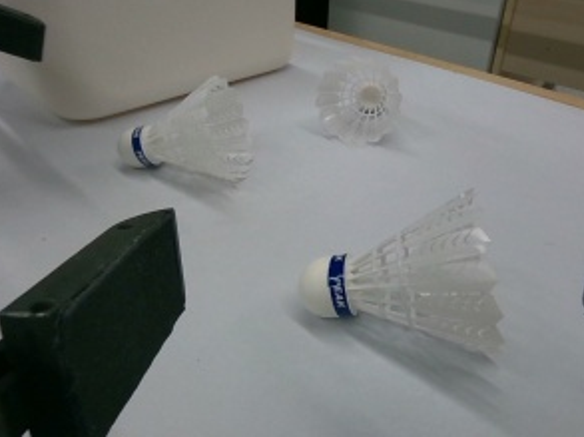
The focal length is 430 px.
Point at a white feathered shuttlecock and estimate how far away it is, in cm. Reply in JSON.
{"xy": [357, 102], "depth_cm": 31.9}
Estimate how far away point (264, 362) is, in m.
0.167
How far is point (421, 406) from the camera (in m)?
0.155
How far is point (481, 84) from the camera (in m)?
0.452
